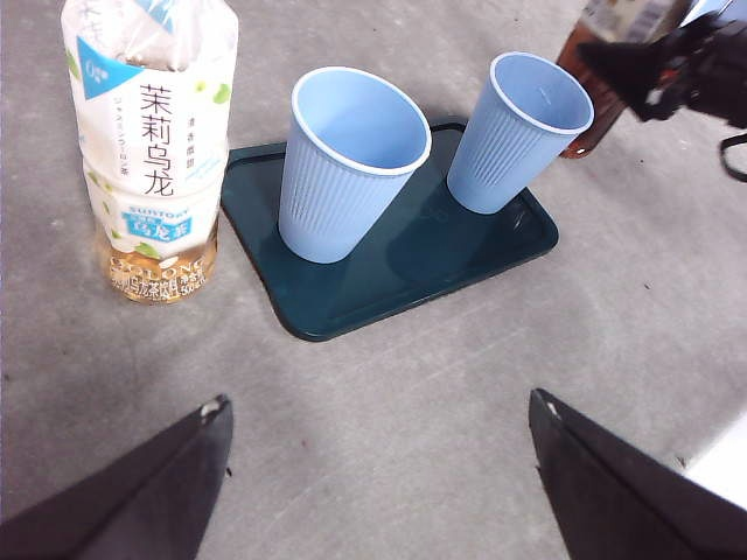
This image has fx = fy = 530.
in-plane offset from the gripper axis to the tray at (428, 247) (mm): right: 35, then down: 48
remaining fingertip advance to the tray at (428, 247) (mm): 286
